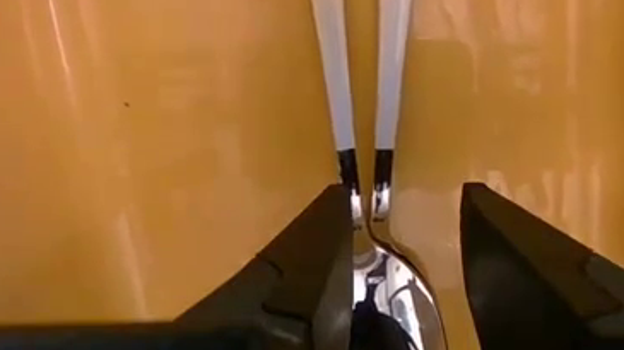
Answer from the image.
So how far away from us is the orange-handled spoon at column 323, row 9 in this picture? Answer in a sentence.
From where the picture was taken, the orange-handled spoon at column 323, row 9 is about 10.9 cm away.
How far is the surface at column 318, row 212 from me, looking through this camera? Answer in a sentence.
The depth at the surface at column 318, row 212 is 9.3 cm.
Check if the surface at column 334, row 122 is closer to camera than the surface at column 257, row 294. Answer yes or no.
No
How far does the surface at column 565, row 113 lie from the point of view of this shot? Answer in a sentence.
The depth of the surface at column 565, row 113 is 11.6 cm.
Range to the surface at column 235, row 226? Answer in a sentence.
The camera is separated from the surface at column 235, row 226 by 12.8 cm.
